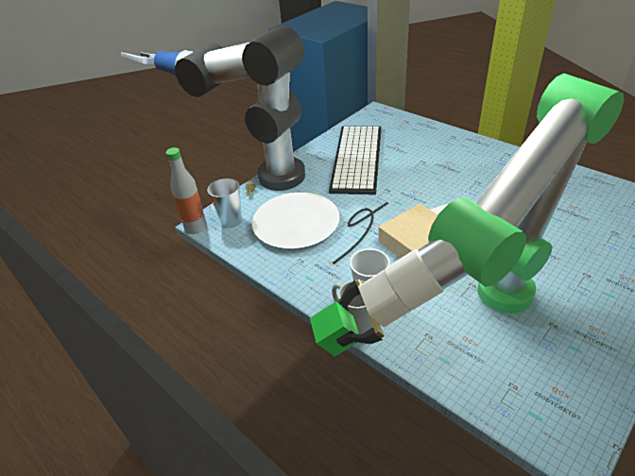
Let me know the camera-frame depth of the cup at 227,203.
1.21 m.
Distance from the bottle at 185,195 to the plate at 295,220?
0.28 m.
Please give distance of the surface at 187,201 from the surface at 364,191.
0.47 m.
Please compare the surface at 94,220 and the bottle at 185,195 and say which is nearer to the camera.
The bottle at 185,195.
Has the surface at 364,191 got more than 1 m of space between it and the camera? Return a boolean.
True
